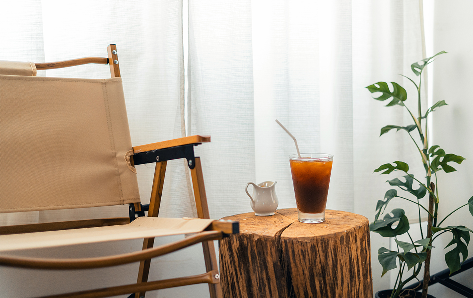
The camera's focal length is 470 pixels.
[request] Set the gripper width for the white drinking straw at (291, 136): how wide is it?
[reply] approximately 0.6 centimetres
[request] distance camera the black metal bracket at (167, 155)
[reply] approximately 96.9 centimetres
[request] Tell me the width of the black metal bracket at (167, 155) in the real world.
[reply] approximately 2.4 centimetres
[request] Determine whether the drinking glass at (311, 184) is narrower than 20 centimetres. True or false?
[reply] true
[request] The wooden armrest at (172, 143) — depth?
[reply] approximately 93.9 centimetres
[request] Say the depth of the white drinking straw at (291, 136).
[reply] approximately 107.3 centimetres
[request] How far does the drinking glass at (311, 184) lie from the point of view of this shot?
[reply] approximately 98.5 centimetres
